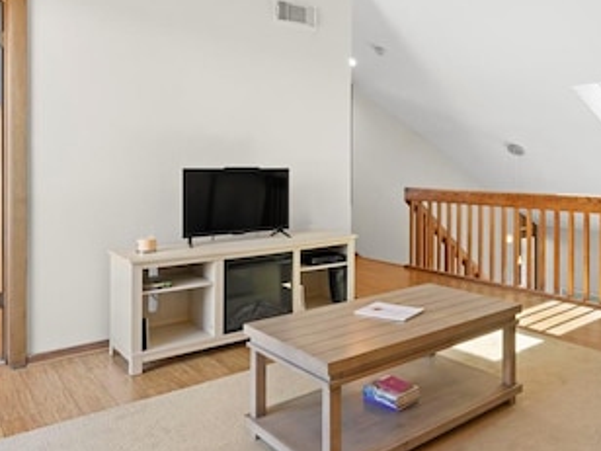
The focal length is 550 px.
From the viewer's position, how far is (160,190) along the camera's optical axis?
153 inches

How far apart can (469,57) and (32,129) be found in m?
3.55

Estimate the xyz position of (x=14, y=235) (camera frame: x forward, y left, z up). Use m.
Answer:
(3.50, 1.52, -0.03)

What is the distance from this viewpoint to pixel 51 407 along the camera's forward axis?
3032mm

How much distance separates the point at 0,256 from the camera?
363 cm

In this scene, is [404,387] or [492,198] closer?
[404,387]

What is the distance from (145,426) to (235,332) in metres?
1.03

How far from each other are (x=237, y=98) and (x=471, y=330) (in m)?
2.50

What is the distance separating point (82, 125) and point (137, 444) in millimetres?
1925

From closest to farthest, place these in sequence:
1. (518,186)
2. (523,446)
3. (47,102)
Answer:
(523,446)
(47,102)
(518,186)

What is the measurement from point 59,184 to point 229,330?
1.31 meters

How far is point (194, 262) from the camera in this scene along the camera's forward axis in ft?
11.5

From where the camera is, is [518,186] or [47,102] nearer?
[47,102]

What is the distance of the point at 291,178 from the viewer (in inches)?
173

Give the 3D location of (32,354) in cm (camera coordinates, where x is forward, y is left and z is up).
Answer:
(363, 145, -70)

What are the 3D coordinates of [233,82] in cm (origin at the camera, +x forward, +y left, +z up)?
(406, 45, 103)

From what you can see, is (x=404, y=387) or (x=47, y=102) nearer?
(x=404, y=387)

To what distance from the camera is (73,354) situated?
3715 millimetres

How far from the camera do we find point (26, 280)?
11.7 feet

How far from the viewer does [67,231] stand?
3.65 meters

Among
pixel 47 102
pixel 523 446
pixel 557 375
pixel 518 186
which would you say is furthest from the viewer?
pixel 518 186

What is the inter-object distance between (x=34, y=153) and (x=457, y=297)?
99.0 inches

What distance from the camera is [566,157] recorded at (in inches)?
216
